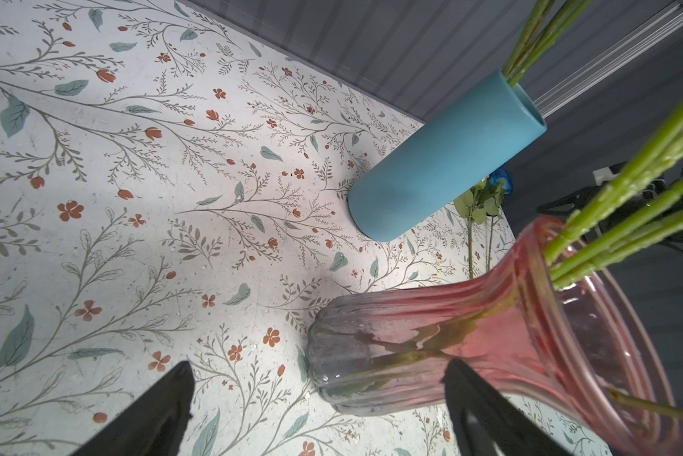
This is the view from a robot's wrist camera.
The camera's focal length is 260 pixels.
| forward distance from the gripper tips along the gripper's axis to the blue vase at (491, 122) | 18 cm |
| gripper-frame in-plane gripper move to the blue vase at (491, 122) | right: 15 cm and up: 6 cm |
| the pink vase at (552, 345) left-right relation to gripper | right |
